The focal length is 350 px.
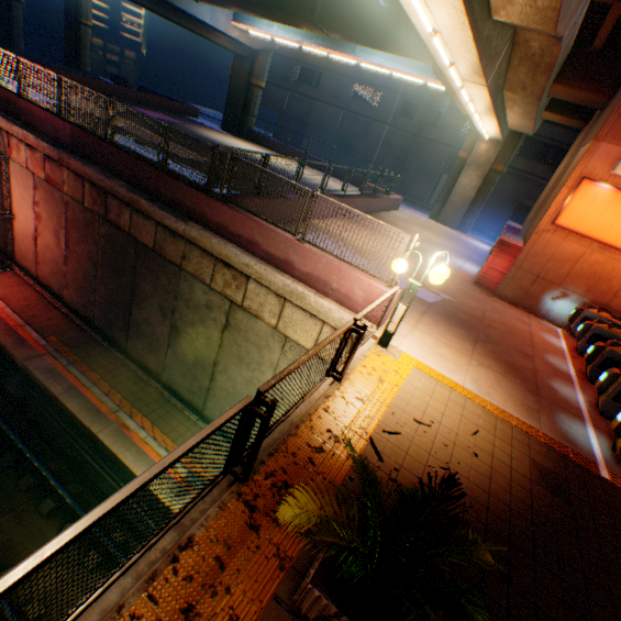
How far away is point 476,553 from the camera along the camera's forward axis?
2.86 meters

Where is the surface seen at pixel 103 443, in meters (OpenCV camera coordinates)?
(-6.13, 3.94, 10.26)

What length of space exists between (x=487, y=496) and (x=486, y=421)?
179 centimetres

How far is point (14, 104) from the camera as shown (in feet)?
41.9

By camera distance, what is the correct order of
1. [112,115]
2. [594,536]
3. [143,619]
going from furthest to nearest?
1. [112,115]
2. [594,536]
3. [143,619]

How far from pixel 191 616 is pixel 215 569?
1.17 feet

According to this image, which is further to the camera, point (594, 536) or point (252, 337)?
point (252, 337)

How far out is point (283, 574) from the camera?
319 cm

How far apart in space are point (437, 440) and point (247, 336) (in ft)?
19.5

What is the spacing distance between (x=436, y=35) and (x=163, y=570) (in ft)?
37.2

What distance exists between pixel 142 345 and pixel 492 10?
13710 millimetres

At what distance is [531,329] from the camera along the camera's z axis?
1193 cm

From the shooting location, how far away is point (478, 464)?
5356 mm

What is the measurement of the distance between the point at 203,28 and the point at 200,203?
24.3 meters

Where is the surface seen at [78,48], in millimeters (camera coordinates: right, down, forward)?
(-27374, -30797, 40835)

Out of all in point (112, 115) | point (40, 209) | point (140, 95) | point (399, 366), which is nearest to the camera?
point (399, 366)

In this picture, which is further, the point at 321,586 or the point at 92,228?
the point at 92,228

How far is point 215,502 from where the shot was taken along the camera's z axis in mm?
3541

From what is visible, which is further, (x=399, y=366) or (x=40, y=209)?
(x=40, y=209)

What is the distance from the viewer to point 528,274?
1333 centimetres

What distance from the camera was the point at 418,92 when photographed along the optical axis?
36205mm

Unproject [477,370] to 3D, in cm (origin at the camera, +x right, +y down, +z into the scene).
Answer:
(374, 136, 799)

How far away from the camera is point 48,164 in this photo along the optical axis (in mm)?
12375
